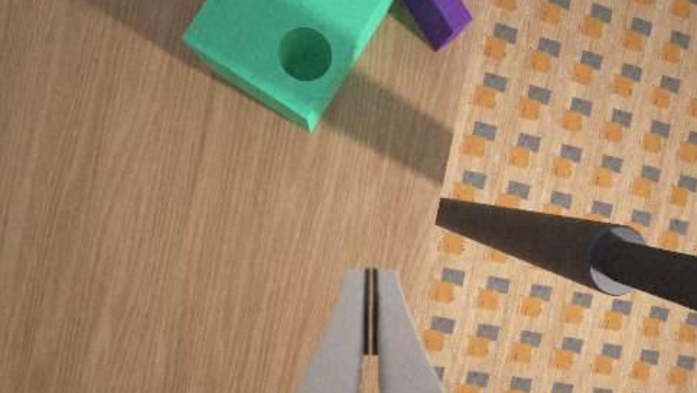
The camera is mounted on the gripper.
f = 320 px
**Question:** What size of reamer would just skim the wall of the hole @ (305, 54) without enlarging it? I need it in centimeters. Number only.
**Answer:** 5

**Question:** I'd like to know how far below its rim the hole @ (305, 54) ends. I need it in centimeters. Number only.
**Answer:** 6

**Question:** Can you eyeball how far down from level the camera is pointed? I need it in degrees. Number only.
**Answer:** 84

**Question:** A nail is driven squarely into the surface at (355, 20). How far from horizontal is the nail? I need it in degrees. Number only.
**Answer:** 90

